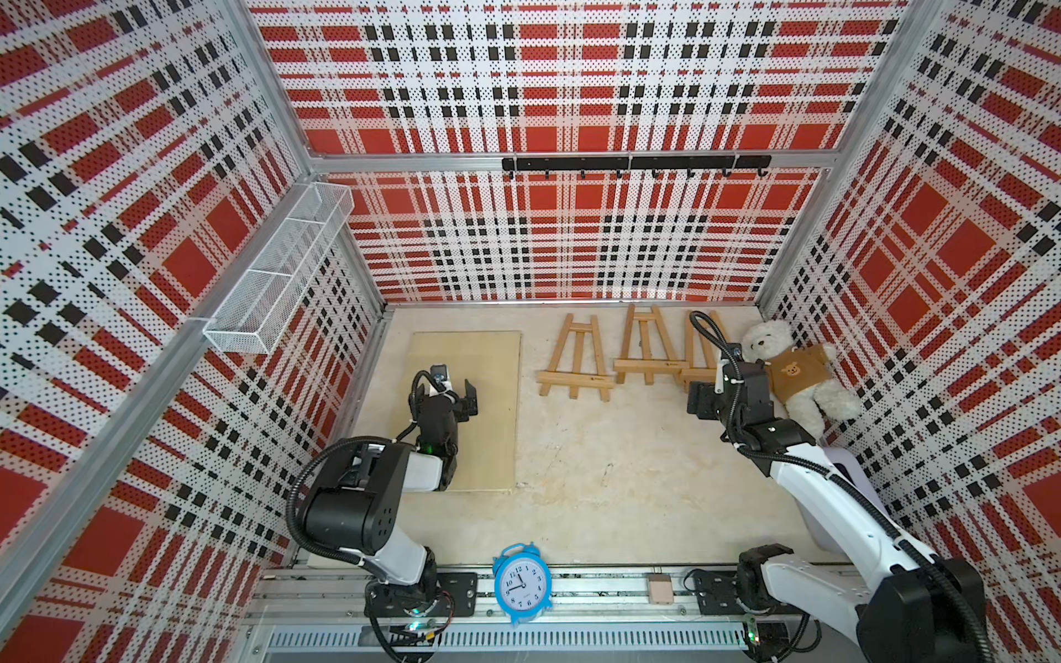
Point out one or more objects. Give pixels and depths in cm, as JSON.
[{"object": "blue alarm clock", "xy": [523, 575], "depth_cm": 75.0}, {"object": "white wire mesh basket", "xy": [254, 309], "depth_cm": 70.7}, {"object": "small beige box on rail", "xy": [660, 585], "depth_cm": 74.8}]
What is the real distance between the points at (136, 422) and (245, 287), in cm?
26.9
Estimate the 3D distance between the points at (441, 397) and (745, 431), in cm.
52.3
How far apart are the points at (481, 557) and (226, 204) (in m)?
0.795
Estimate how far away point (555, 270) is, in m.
1.209
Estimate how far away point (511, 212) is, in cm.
104.8
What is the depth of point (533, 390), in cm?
104.1
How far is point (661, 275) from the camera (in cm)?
122.8
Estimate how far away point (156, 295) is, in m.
0.577
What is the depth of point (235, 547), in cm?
71.1
